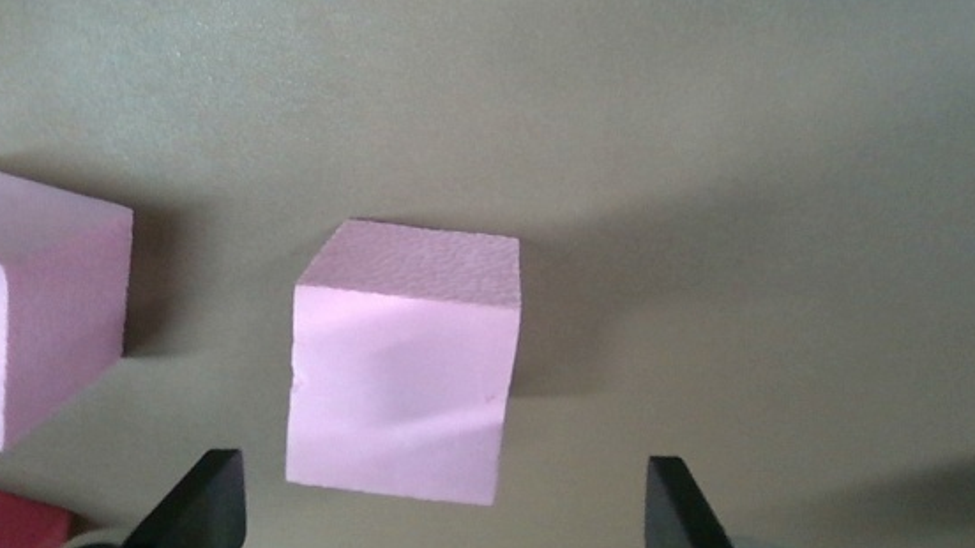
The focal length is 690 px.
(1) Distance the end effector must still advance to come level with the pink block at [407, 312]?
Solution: Roughly 0.017 metres ahead of the tips.
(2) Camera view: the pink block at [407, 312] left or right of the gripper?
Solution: Left, judging by the image.
